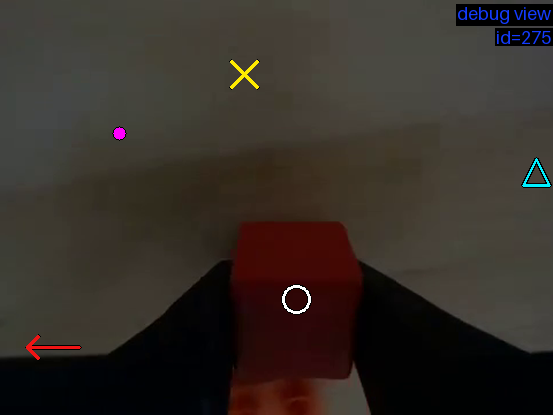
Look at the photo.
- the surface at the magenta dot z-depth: 10.0 cm
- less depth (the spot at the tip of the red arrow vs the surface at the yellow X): the surface at the yellow X
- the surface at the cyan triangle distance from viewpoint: 11.8 cm
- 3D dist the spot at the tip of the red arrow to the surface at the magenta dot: 8.2 cm
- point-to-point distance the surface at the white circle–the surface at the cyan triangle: 8.7 cm
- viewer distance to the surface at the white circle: 8.7 cm
